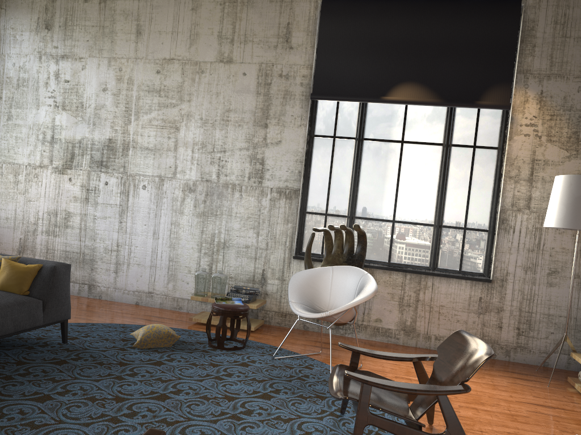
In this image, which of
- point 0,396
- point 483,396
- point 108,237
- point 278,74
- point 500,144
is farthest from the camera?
point 108,237

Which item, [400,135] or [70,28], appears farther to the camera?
[70,28]

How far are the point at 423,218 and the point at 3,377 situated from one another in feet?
16.0

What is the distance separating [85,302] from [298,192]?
337 centimetres

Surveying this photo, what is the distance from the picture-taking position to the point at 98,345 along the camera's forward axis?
5.11m

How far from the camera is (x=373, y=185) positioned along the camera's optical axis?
21.7 feet

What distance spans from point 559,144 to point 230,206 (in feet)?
13.8

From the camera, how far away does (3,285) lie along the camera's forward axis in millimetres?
4567

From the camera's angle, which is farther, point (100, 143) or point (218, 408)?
point (100, 143)

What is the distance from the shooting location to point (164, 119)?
7104 mm

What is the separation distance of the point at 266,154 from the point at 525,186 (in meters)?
3.28

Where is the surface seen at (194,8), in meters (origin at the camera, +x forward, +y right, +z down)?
(6.98, -1.33, -3.13)

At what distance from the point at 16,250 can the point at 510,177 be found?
708 cm

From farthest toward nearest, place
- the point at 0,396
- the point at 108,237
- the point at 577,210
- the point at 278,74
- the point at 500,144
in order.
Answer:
the point at 108,237 → the point at 278,74 → the point at 500,144 → the point at 577,210 → the point at 0,396

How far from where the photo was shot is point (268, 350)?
219 inches

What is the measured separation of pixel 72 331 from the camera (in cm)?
551

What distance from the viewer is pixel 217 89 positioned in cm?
692

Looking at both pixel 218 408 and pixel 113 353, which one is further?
pixel 113 353

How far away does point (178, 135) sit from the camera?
278 inches

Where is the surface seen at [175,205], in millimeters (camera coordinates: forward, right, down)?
(7088, -1619, -393)

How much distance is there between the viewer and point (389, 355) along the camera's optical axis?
12.5 ft

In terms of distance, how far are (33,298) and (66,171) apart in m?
3.37

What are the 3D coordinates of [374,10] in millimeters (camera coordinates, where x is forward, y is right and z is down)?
(6417, 1075, -2853)
